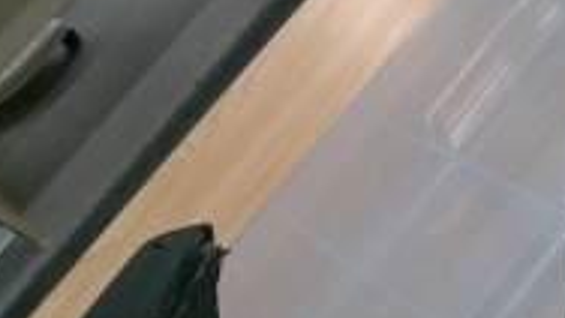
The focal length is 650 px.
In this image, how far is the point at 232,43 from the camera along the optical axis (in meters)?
1.648

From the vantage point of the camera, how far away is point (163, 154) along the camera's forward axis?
1.530m

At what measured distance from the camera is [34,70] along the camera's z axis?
190.8 cm

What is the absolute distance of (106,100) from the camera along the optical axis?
175.6 centimetres

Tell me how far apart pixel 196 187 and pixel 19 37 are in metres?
1.039

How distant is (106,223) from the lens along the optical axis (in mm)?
1484

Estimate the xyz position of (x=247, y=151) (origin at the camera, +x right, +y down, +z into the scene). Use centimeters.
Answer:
(-2.6, -0.5, 50.9)

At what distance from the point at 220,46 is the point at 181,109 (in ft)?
0.633

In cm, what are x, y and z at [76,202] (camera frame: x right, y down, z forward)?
(-48.3, 10.6, 157.4)

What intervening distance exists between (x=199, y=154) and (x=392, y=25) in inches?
7.18

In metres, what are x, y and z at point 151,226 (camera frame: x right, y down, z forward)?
(-0.100, 0.053, 0.511)

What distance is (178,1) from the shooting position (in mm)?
1858

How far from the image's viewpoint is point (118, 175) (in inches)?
61.37

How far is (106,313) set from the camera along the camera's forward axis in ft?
0.260

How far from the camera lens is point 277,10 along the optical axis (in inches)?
64.40

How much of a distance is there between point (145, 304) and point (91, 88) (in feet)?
5.967
